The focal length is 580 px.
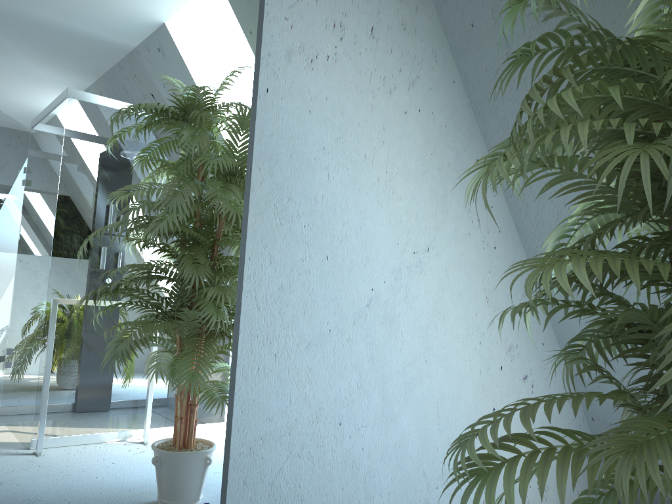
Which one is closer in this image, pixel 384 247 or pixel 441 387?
pixel 384 247

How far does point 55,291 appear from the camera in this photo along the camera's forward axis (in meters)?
1.33

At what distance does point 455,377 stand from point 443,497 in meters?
0.43

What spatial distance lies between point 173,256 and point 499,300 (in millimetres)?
1378

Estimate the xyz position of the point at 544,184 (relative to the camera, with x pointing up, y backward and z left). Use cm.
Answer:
(26, -223, -80)

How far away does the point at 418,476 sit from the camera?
203 centimetres

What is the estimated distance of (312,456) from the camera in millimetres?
1748

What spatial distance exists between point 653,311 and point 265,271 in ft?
3.34

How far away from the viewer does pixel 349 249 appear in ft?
6.11

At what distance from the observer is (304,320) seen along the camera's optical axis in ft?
5.73

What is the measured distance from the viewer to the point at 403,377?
200 centimetres

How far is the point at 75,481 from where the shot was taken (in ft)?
4.42

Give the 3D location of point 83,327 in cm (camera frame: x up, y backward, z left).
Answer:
(-18, -137, 59)

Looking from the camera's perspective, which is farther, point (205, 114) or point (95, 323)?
point (205, 114)

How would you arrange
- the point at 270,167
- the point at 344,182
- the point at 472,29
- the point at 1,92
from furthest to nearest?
1. the point at 472,29
2. the point at 344,182
3. the point at 270,167
4. the point at 1,92

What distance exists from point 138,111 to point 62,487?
2.99 feet

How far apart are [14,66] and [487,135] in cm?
164

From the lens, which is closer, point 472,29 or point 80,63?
point 80,63

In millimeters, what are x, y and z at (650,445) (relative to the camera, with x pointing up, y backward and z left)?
(-257, -773, -418)

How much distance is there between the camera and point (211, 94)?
159 centimetres

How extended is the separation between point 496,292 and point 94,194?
157cm

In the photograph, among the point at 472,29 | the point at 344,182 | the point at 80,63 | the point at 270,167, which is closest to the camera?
the point at 80,63

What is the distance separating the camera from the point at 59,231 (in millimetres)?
1340
